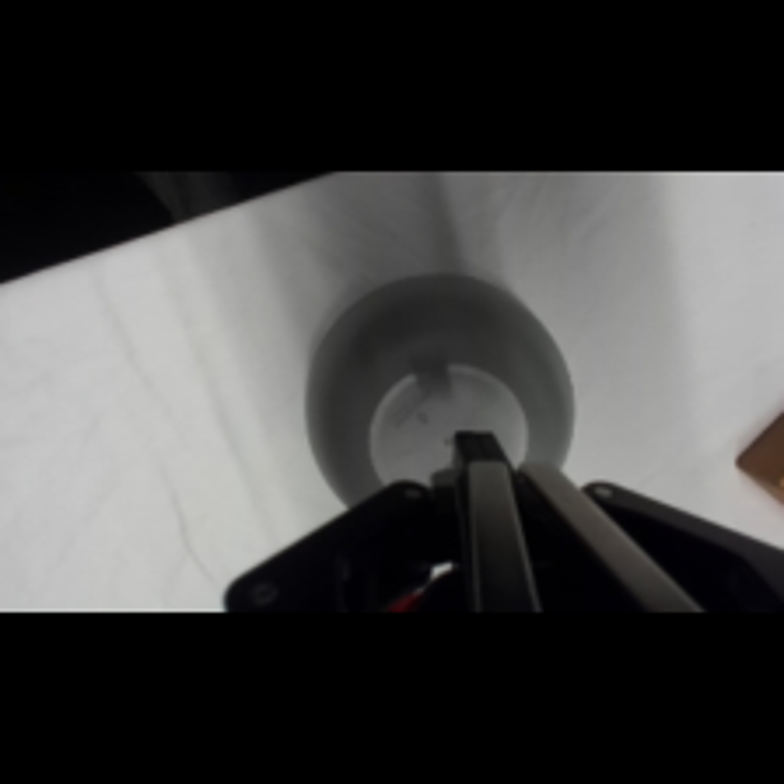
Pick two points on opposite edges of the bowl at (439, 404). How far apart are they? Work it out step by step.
Actual size ≈ 15.0 cm
Edges: (310, 405), (561, 356)
Size in pixels = sqrt((561 - 310)^2 + (405 - 356)^2) = 256 px
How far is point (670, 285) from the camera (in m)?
0.27
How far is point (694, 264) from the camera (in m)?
0.27
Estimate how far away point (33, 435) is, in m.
0.29
